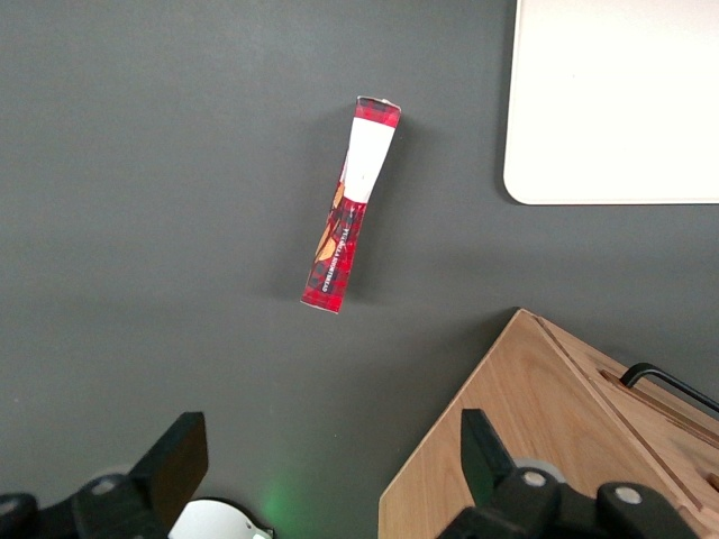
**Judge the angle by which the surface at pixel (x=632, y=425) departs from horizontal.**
90 deg

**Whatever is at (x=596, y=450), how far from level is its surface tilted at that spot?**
88 deg

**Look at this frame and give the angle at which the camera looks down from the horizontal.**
73 deg

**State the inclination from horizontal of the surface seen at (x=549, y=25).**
1 deg

